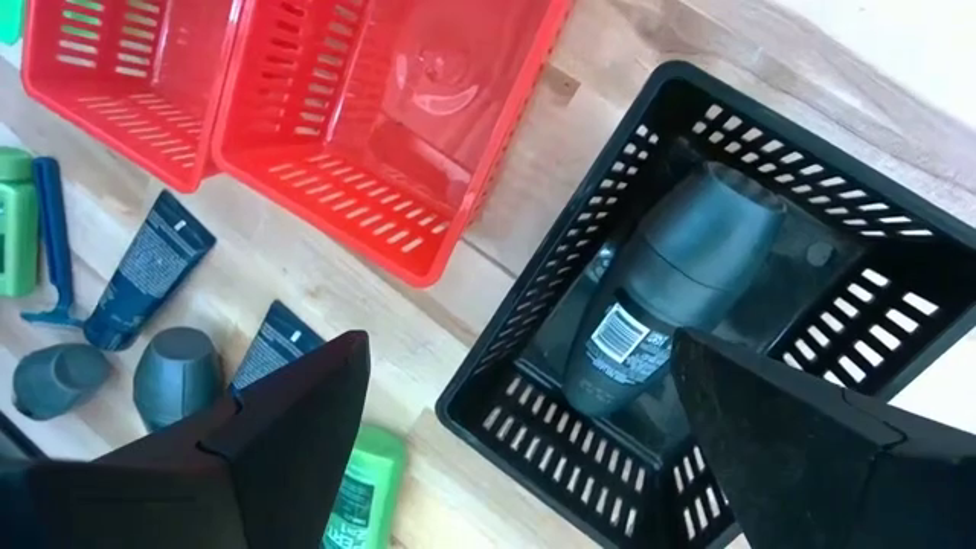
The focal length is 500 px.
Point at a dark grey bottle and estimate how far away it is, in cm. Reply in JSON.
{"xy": [687, 266], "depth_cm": 16.6}
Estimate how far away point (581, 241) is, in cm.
19.5
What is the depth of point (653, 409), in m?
0.224
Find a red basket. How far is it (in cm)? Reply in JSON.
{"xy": [377, 92], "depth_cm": 23.5}
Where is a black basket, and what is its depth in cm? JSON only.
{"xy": [879, 325], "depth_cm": 15.6}
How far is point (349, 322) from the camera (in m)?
0.271
